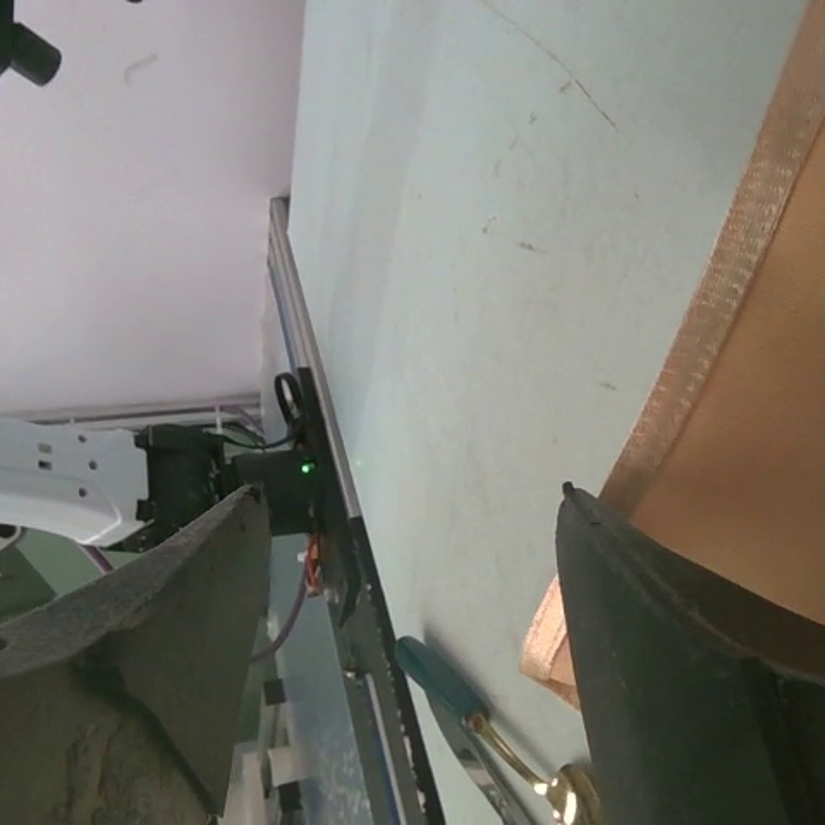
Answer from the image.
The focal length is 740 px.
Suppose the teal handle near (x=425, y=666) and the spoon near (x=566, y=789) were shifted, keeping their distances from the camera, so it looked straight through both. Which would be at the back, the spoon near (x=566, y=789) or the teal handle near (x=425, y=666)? The teal handle
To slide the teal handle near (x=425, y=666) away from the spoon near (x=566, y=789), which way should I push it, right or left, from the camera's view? Left
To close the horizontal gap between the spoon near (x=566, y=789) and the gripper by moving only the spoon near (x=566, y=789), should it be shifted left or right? Left
